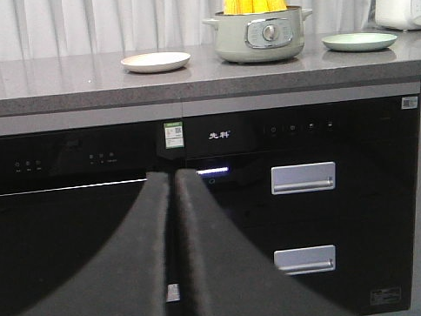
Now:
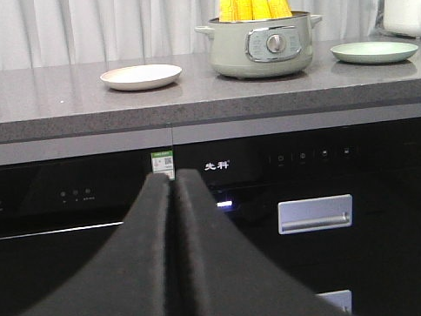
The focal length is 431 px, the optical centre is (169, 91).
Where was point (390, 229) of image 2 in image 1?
[368, 193]
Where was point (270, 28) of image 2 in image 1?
[266, 19]
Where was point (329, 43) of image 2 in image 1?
[324, 34]
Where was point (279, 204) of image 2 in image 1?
[272, 168]
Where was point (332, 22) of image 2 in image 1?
[328, 16]
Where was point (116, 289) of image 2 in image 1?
on the gripper
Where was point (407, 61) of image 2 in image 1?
[387, 49]
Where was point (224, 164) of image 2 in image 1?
[225, 134]
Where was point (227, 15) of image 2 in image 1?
[230, 9]
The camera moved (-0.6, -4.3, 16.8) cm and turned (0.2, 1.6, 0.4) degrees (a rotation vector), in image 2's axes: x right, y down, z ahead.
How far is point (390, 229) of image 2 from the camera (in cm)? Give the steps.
In image 1: (368, 193)
Lens distortion: small
With the camera's turn undone = (368, 193) rotated by (-0.2, -1.6, -0.4) degrees = (354, 192)
Disparity in y = 192 - 229 = -37 px
Pixels from centre = 192 - 91 = 101 px
Depth = (focal length * move down - pixels from centre * move ahead) / disparity = (431 * (-4.3) - 101 * 16.8) / (-37) = (-1853.3 - 1696.8) / (-37) = -3550.1 / (-37) = 95.9 cm
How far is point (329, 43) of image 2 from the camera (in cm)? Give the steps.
In image 1: (324, 34)
Lens distortion: small
With the camera's turn undone = (324, 34) rotated by (-0.2, -1.6, -0.4) degrees = (310, 35)
Disparity in x = 310 - 329 = -19 px
Pixels from centre = 310 - 169 = 141 px
Depth = (focal length * move right - pixels from centre * move ahead) / disparity = (431 * (-0.6) - 141 * 16.8) / (-19) = (-258.6 - 2368.8) / (-19) = -2627.4 / (-19) = 138.3 cm
